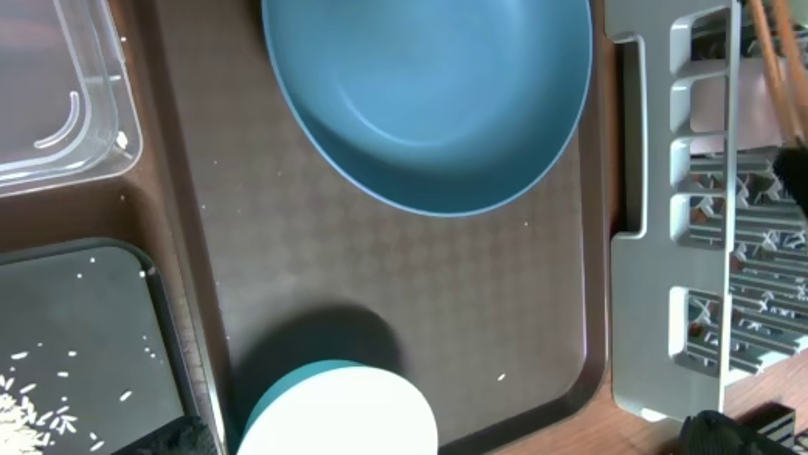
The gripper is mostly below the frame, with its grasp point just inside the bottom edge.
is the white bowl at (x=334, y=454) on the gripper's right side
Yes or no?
No
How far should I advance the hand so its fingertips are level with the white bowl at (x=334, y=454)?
17.3 centimeters
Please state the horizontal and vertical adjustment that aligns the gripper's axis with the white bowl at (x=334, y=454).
Left 7.3 centimeters and down 19.0 centimeters
